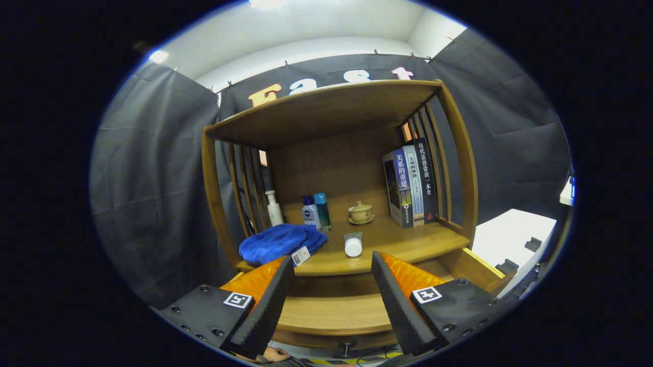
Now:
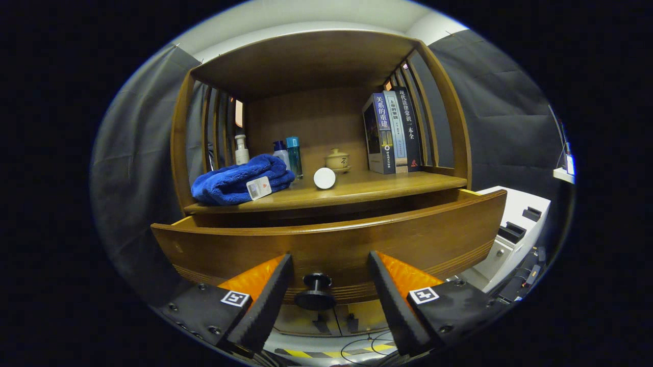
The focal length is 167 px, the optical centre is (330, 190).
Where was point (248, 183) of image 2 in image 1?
[292, 255]
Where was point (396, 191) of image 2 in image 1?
[412, 258]
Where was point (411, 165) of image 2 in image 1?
[428, 218]
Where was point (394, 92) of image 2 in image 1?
[413, 146]
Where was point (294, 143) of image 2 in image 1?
[321, 200]
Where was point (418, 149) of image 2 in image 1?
[434, 202]
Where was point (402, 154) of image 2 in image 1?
[419, 210]
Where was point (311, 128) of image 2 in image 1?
[334, 176]
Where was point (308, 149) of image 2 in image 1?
[333, 199]
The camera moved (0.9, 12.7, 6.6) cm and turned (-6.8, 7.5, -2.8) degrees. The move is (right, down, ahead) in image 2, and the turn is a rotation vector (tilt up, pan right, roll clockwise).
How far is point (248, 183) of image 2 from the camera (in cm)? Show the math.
Match in image 1: (292, 255)
Lens distortion: too large to triangulate
Depth ~ 25.7 cm
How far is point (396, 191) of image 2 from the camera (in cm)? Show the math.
Match in image 1: (412, 258)
Lens distortion: too large to triangulate
Depth ~ 23.5 cm
